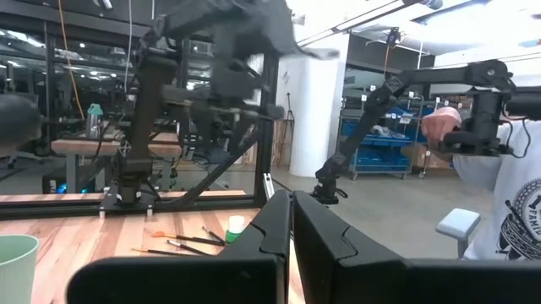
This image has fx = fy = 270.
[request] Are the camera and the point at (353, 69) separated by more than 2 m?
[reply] Yes.
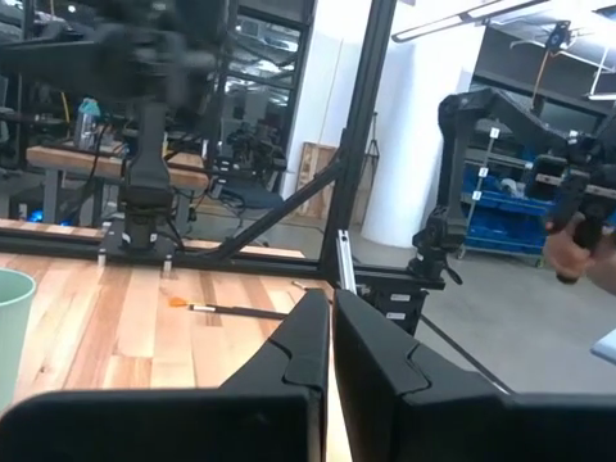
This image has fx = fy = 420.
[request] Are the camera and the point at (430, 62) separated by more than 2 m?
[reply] Yes.
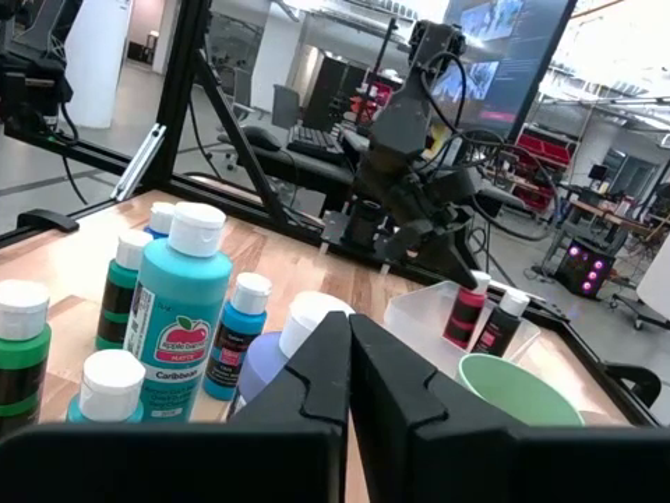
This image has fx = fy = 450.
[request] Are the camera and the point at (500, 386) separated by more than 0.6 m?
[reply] No.
